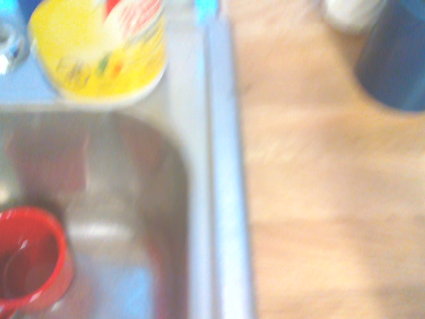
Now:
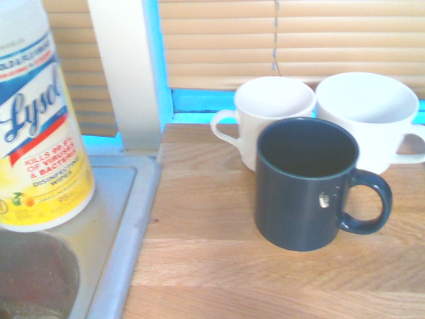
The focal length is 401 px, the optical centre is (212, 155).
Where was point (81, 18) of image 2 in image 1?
out of view
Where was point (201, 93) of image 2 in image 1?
out of view
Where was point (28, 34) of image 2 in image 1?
out of view
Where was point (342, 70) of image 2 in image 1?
out of view
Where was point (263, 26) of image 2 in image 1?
out of view
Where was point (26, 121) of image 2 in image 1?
out of view
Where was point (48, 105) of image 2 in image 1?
out of view
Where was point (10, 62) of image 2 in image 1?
out of view
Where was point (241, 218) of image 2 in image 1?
[341, 82]
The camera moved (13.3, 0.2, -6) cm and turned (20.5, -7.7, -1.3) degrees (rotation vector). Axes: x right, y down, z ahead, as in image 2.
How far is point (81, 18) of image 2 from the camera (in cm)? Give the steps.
Match in image 1: out of view, so can't triangulate
Depth ≈ 52.1 cm
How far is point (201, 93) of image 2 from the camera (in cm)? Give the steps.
Match in image 1: out of view, so can't triangulate
Depth ≈ 68.1 cm
